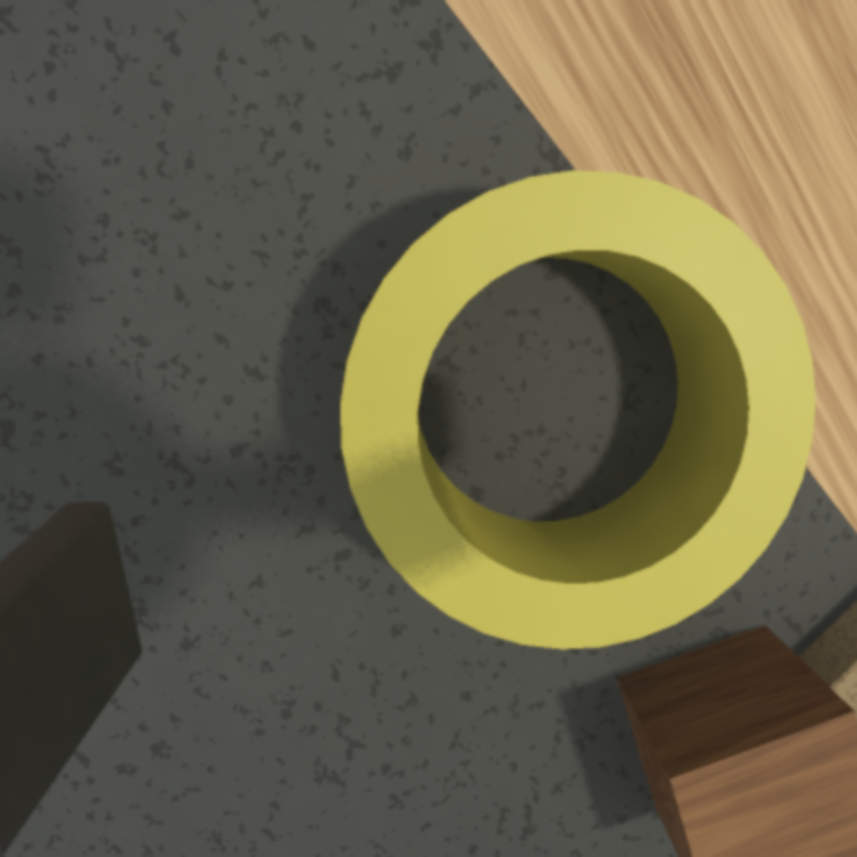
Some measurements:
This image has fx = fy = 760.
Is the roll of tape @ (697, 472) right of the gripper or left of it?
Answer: Pretty sure it's right.
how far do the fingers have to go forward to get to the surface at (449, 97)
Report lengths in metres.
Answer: 0.135 m more.
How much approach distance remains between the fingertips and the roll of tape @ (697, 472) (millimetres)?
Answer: 96 mm.
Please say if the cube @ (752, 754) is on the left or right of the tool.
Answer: I'd say right.
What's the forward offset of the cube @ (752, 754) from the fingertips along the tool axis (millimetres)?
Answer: It's 63 mm.
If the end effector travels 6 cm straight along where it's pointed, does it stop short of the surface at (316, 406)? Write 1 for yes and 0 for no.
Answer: 1
